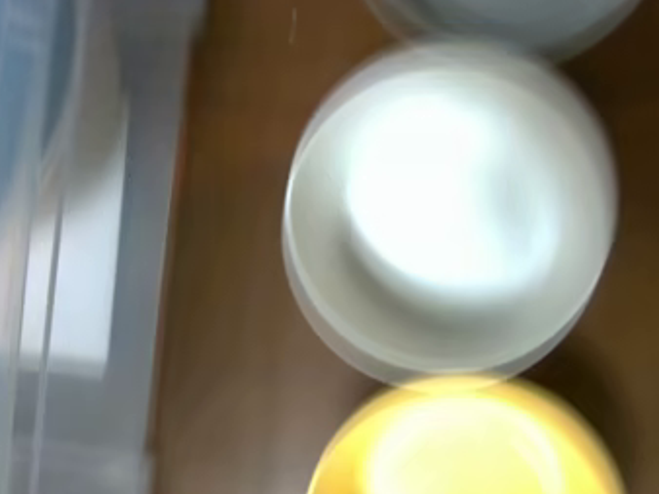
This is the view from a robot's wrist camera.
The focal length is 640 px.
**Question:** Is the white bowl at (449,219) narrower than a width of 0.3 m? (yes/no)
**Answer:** yes

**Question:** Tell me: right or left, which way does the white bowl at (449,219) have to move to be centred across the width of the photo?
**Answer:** left

